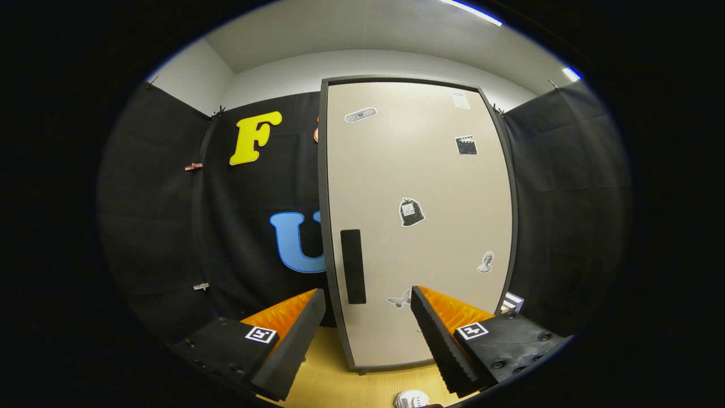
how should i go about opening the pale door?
grip the black handle on its left side and pull gently, keeping the space in front of it clear.
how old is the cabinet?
the photo doesn't show how old it is, so i can't tell.
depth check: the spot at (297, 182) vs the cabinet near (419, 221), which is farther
The spot at (297, 182), it's more distant.
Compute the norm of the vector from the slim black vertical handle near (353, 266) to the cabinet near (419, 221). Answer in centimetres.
~14 cm
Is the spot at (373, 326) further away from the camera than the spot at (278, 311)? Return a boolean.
true
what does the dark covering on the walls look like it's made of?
black fabric
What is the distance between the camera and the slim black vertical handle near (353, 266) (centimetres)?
Maybe 29 cm.
